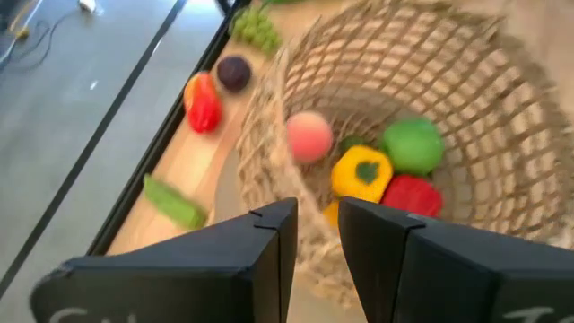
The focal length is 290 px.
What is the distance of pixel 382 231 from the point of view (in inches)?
2.84

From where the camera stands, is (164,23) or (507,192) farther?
(164,23)

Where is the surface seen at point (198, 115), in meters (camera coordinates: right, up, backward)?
(-0.154, 0.082, -0.494)

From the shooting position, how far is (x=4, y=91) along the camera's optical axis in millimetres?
2032

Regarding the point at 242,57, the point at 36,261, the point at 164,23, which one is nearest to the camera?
the point at 242,57

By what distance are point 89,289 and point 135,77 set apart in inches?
81.03

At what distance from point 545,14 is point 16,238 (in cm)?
233.2

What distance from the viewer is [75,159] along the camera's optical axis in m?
1.685

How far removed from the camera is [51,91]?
6.302ft

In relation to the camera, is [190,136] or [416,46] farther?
[190,136]

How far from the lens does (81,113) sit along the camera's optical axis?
5.893 ft

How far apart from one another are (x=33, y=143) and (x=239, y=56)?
1984 mm

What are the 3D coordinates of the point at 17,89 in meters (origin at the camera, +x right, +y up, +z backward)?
(-1.901, 0.517, -2.009)

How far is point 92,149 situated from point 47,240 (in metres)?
0.538

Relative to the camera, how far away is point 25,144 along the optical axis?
1818mm

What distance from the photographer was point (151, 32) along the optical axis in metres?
1.896

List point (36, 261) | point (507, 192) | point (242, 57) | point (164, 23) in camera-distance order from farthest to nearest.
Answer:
point (164, 23), point (36, 261), point (242, 57), point (507, 192)

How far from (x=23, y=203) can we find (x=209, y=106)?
185.2 centimetres

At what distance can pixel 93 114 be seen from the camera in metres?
1.770

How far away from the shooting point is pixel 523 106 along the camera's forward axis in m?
0.291

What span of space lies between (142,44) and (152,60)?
177 mm

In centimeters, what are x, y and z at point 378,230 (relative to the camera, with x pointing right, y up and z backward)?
(2.3, -1.7, -7.4)
